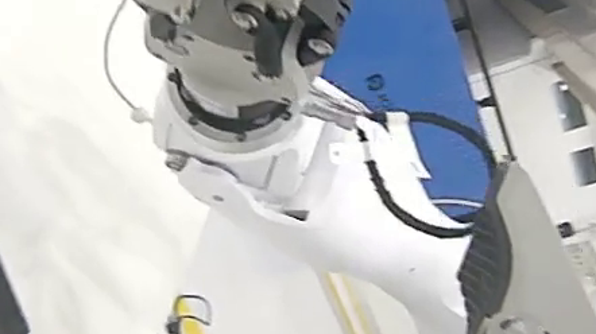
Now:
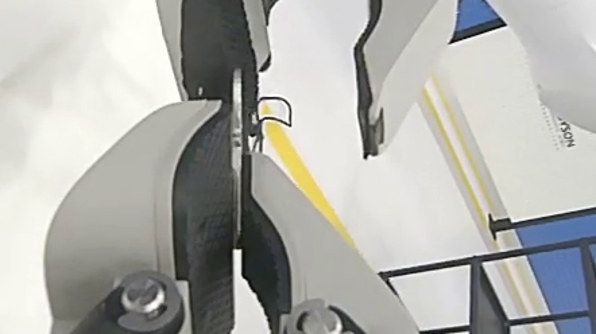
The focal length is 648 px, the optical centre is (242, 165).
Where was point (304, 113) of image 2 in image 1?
[223, 313]
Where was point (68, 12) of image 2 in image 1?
[43, 215]
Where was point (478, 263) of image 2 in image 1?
out of view
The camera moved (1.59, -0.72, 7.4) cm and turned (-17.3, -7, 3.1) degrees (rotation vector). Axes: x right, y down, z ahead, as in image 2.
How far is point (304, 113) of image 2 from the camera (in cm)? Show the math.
In image 1: (223, 313)
Lens distortion: small
Without the rotation = (223, 313) rotated by (17.3, 7, -3.1) degrees = (305, 113)
Disparity in x = 305 − 304 = 1 px, too small to triangulate
Depth ≈ 235.4 cm
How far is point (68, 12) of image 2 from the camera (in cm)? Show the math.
In image 1: (43, 215)
Lens distortion: small
Without the rotation = (43, 215) rotated by (17.3, 7, -3.1) degrees = (122, 27)
Disparity in x = 122 − 68 = 54 px
Pixels from centre = 122 − 242 = -120 px
Depth = (focal length × move right − pixels from centre × move ahead) ÷ disparity = (648 × 1.59 − (-120) × 7.4) ÷ 54 = (1030.32 − (-888)) ÷ 54 = 1918.32 ÷ 54 = 35.5 cm
